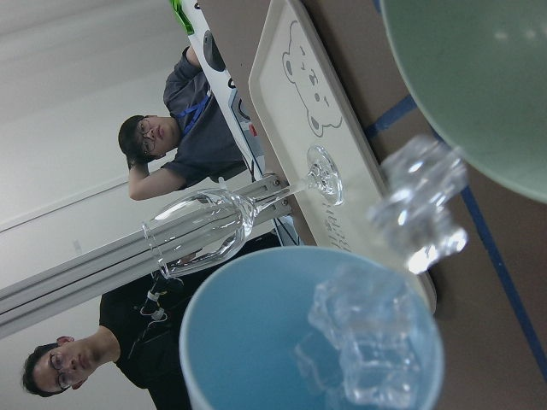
Give a pixel on a bowl, and its distance along the optical axis in cm.
=> x=479, y=77, 15.6cm
